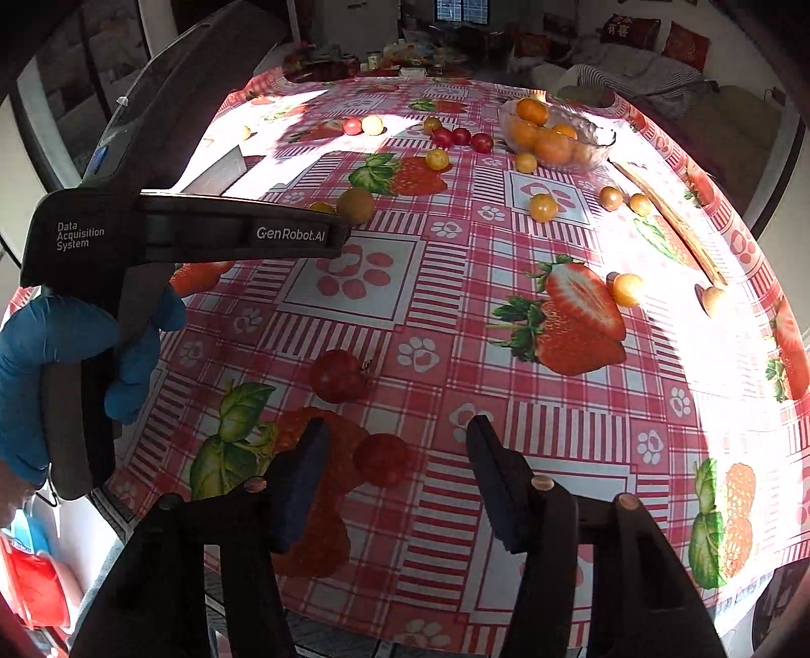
Query: Moving the red cherry tomato located at (380, 458) and the pale round fruit located at (355, 204) only sideways so that one eclipses the other as seen from the camera, which gets eclipsed, the red cherry tomato located at (380, 458) or the pale round fruit located at (355, 204)?
Result: the pale round fruit
Query: If the camera focused exactly on the red cherry tomato located at (380, 458), would the orange fruit located at (532, 110) be blurred because it lies in front of the focus or behind the focus?
Result: behind the focus
Query: To crop this photo so the orange fruit located at (532, 110) stays in but the red cherry tomato located at (380, 458) is cut off, which side should I trim from, right or left?
Result: left
Query: If this image were mirrored top-to-bottom, would the red cherry tomato located at (380, 458) then be to the right or left of the orange fruit located at (532, 110)?
Result: left
